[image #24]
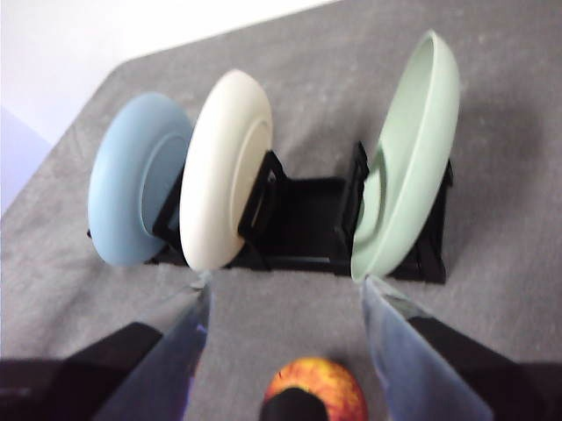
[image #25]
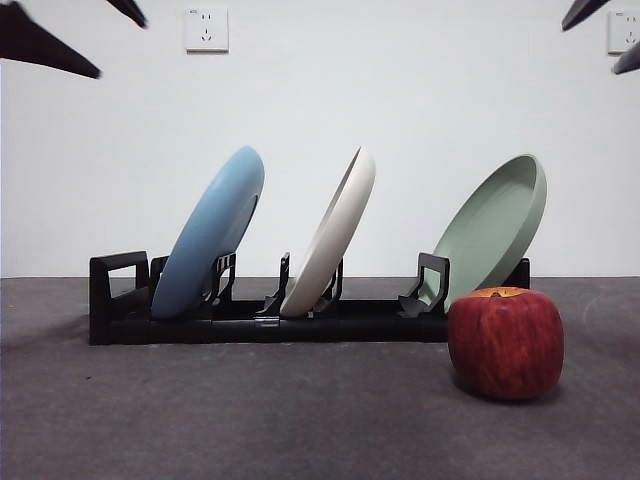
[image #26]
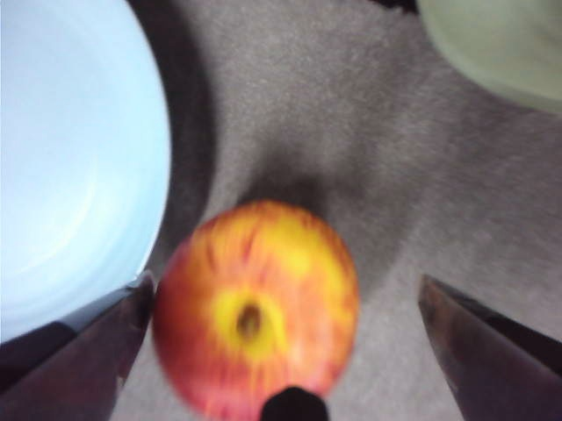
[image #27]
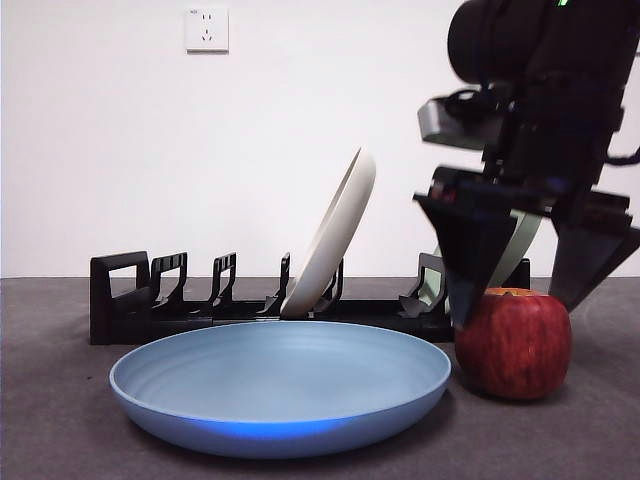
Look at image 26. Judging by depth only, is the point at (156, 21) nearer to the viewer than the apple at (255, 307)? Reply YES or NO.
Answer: NO
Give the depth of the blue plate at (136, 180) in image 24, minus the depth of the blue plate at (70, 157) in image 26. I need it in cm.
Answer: 21.4 cm
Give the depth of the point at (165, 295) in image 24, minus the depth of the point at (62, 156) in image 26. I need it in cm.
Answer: 30.5 cm
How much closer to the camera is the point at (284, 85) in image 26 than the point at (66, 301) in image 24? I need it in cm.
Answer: 38.2 cm
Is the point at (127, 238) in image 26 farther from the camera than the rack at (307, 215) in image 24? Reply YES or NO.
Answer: NO
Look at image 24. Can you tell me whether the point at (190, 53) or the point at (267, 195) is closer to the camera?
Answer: the point at (267, 195)
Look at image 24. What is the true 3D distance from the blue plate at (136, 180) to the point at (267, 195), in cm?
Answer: 14.5 cm
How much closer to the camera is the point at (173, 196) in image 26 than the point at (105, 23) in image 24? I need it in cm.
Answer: 72.4 cm
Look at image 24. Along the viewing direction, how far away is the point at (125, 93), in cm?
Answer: 87.9 cm
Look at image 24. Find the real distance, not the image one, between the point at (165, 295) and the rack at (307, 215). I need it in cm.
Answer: 19.9 cm
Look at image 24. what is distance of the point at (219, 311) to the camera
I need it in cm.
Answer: 42.9 cm
